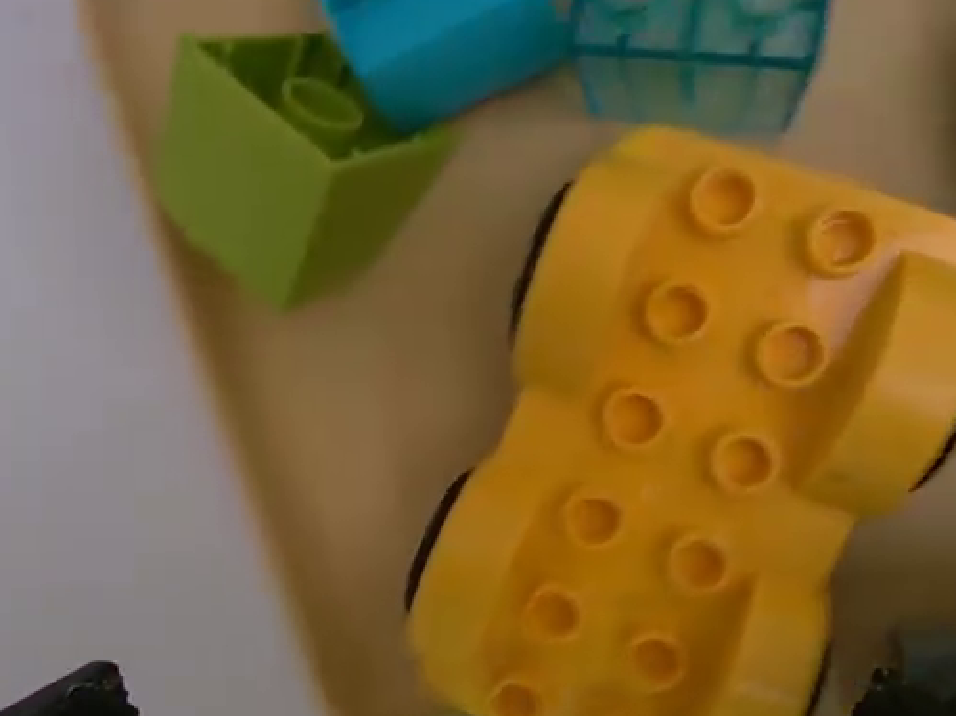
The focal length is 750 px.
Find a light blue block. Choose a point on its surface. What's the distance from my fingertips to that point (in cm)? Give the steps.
Where the fingertips would meet: at (491, 709), depth ~ 9.5 cm
Light blue block: at (711, 52), depth ~ 10.0 cm
Ahead = object depth - fingertip depth = 10.0 - 9.5 = 0.5 cm
Right of the fingertips ~ 3.0 cm
Down from the fingertips ~ -8.6 cm
Straight-line distance = sqrt(ahead**2 + right**2 + down**2) = sqrt(0.5**2 + 3.0**2 + (-8.6)**2) = 9.1 cm
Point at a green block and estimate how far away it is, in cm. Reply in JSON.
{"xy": [282, 177], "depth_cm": 11.5}
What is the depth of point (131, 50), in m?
0.15
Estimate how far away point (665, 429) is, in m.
0.11
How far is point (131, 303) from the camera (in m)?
0.16
